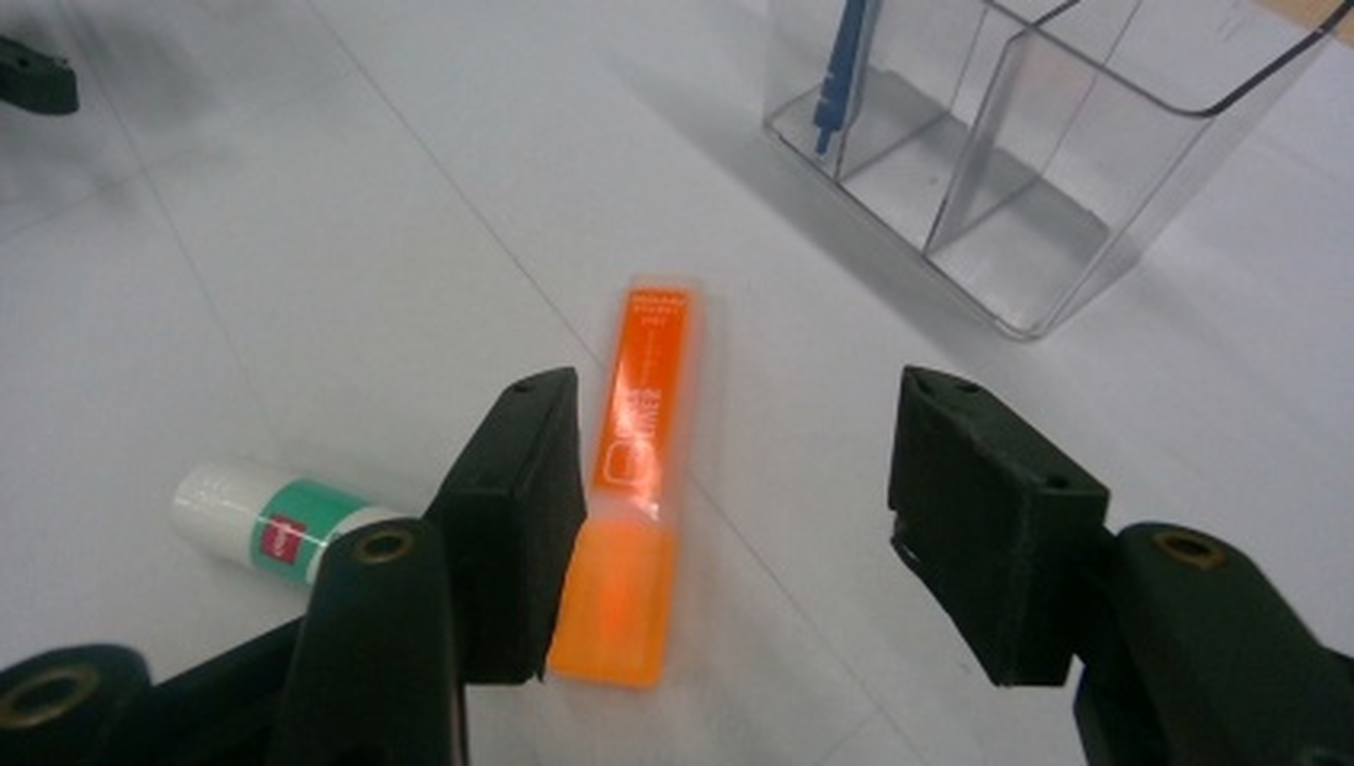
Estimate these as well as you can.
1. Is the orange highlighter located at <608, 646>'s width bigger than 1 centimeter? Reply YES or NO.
YES
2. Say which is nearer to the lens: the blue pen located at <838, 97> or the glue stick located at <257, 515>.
glue stick
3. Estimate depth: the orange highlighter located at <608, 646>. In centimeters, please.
15.8
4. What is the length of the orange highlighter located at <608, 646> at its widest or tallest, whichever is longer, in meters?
0.110
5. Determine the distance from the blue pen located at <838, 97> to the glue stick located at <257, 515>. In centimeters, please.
20.0
